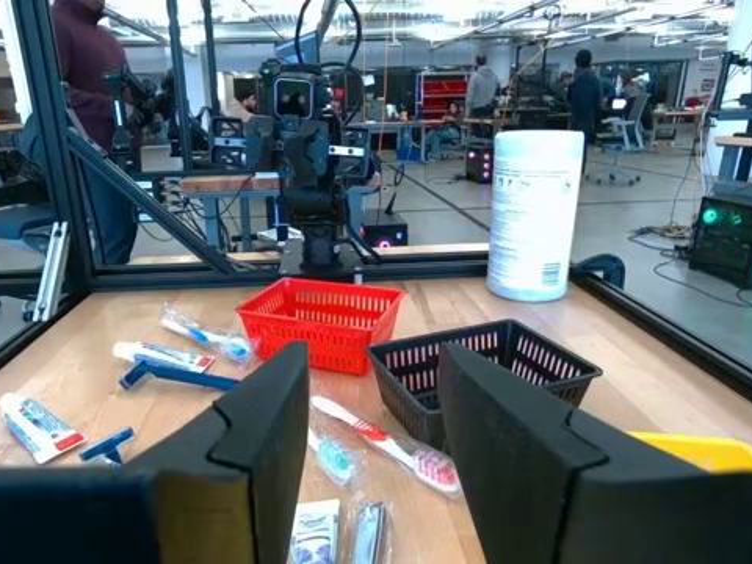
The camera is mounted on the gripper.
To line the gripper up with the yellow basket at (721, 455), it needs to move 9 inches right.
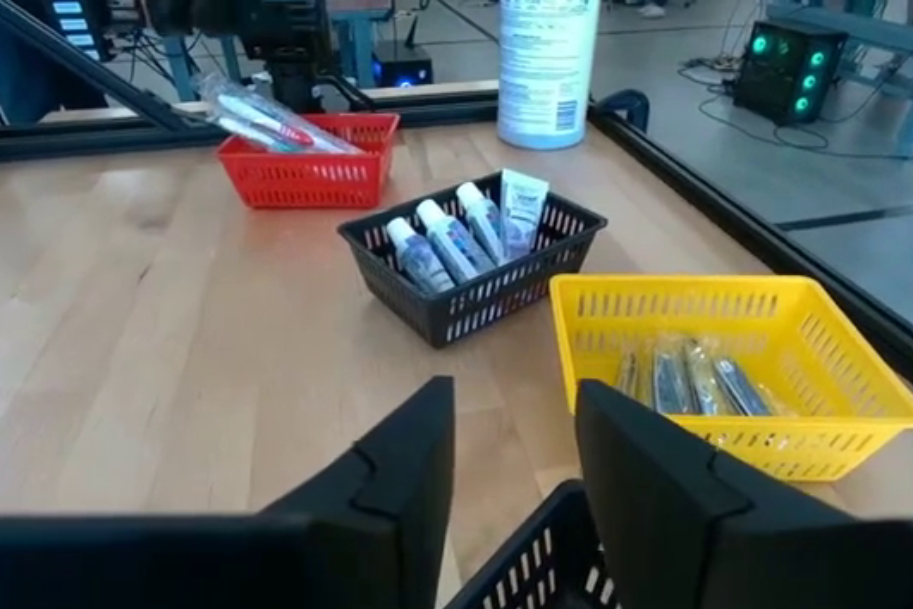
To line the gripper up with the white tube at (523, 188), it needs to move 1 inch right.
